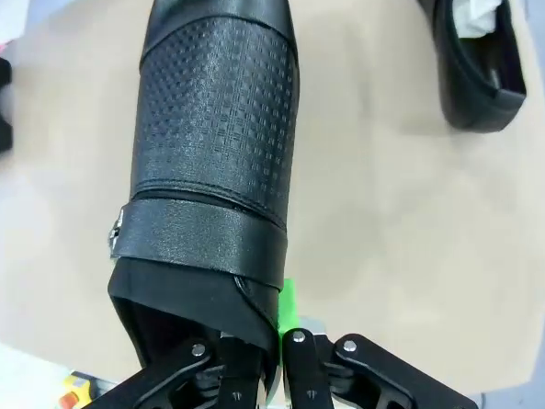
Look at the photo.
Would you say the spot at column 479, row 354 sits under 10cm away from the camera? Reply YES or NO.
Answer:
NO
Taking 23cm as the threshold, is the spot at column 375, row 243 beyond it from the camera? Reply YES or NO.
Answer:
YES
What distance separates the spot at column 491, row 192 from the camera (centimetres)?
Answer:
28.6cm
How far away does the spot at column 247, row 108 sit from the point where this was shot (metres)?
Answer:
0.110m
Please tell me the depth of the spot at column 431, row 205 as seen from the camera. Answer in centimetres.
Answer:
30.3cm
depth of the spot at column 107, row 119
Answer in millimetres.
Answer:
378mm
